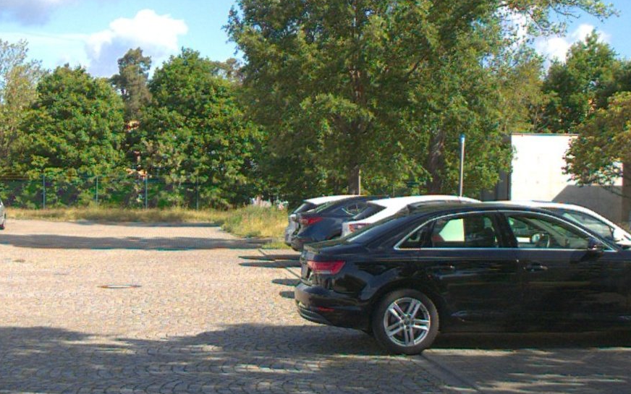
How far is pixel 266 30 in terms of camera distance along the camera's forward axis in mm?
32163

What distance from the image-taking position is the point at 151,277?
23.4m

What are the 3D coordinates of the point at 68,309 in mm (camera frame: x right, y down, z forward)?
(-3738, 1618, 17455)

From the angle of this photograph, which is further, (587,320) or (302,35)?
(302,35)

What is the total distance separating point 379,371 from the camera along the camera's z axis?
1098 cm

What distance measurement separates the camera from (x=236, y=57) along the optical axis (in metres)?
32.2

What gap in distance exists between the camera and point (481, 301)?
1190 cm

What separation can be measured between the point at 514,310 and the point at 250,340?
3.11 meters

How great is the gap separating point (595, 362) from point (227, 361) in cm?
353

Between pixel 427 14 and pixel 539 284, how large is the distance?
22.6 metres

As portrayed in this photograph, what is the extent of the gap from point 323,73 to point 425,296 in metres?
19.5

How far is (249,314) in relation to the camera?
16203 millimetres

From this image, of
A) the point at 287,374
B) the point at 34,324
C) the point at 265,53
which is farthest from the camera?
the point at 265,53

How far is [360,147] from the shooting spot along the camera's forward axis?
1316 inches

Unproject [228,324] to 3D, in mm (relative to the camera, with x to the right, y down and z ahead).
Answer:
(-1123, 1574, 15027)

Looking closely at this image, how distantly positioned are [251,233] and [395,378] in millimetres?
32478

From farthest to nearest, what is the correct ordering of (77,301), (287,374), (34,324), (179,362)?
(77,301) > (34,324) > (179,362) > (287,374)

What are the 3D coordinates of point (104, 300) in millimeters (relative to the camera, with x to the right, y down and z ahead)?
(-3368, 1580, 18492)

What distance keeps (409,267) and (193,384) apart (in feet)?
8.93

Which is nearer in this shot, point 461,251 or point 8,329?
point 461,251

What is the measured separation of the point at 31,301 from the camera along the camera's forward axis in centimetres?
1851

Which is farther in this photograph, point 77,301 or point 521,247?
point 77,301

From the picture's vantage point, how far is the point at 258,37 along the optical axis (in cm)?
3091
